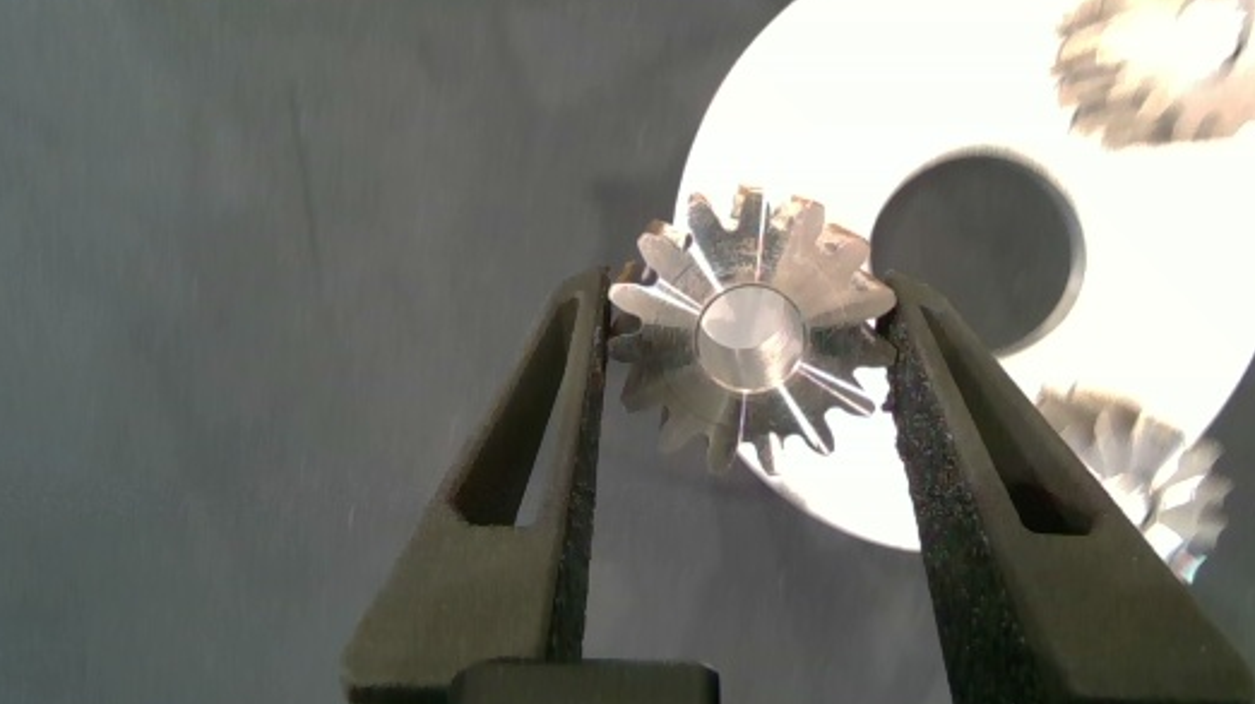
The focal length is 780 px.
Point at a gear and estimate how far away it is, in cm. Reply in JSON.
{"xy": [756, 306], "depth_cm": 11.1}
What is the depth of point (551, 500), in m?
0.078
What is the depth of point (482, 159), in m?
0.176
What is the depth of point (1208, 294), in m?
0.173
